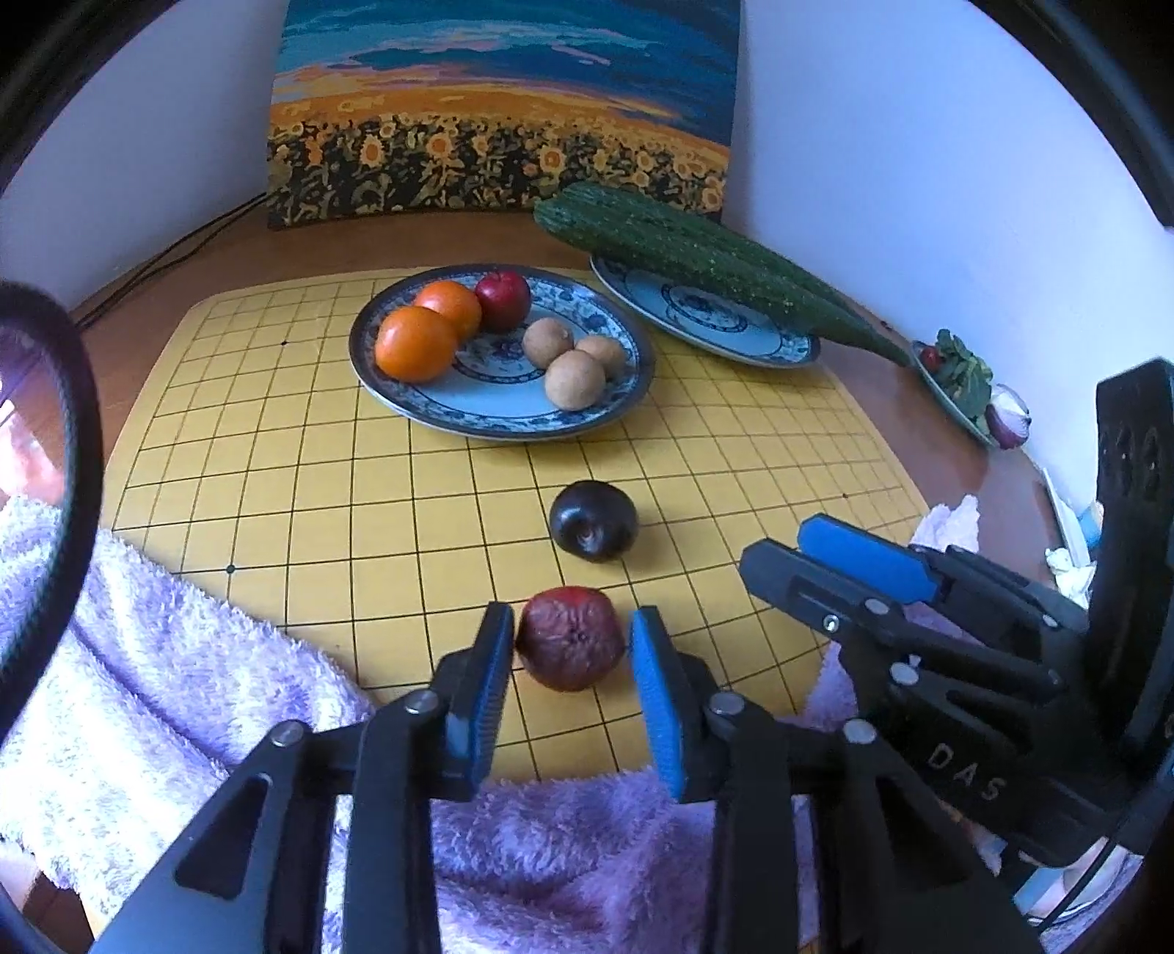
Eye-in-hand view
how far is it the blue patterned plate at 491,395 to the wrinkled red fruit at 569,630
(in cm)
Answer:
I'd say 11.8 centimeters.
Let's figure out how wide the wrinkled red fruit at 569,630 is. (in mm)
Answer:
28 millimeters, roughly.
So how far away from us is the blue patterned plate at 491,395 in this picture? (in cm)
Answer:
Its depth is about 19.2 centimeters.
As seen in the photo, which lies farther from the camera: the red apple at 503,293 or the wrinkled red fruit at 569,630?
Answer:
My answer is the red apple.
